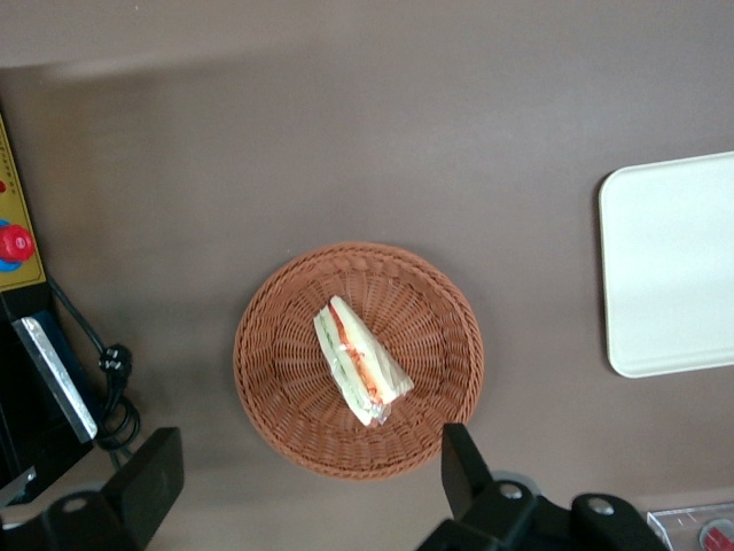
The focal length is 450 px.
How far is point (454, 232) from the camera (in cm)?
55.1
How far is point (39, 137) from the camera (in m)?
0.539
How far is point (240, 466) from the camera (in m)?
0.604
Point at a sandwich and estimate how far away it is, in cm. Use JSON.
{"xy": [358, 363], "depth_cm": 47.8}
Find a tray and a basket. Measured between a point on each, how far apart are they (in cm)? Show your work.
Tray: pixel (671, 264), depth ~ 55.2 cm
Basket: pixel (276, 402), depth ~ 56.3 cm
Gap in the image plane ~ 52.4 cm
Depth gap = 56.3 - 55.2 = 1.1 cm
Distance = sqrt(gap in the image plane**2 + depth gap**2) = sqrt(52.4**2 + 1.1**2) = 52.4 cm
